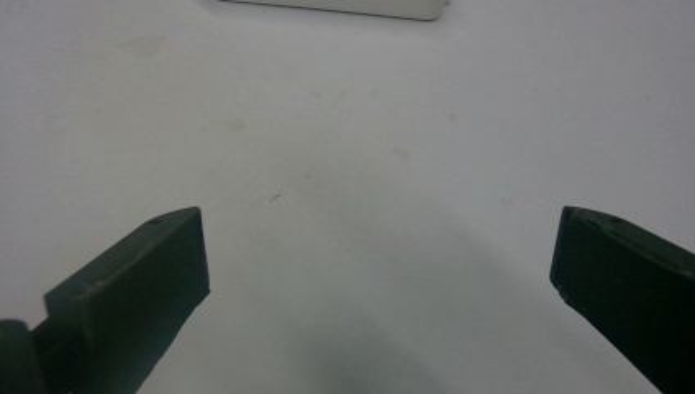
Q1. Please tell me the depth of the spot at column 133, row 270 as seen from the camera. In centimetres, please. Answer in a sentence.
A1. The distance between the lens and the spot at column 133, row 270 is 6.5 centimetres.

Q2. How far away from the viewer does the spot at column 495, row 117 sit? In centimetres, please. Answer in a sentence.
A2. The distance from the camera to the spot at column 495, row 117 is 21.1 centimetres.

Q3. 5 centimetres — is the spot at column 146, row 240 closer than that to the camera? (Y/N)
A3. N

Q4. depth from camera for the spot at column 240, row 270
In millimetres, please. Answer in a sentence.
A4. The spot at column 240, row 270 has a depth from the camera of 153 millimetres.

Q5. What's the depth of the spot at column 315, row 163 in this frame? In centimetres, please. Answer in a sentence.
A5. The camera is separated from the spot at column 315, row 163 by 18.4 centimetres.

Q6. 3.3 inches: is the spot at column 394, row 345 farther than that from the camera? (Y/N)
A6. Y

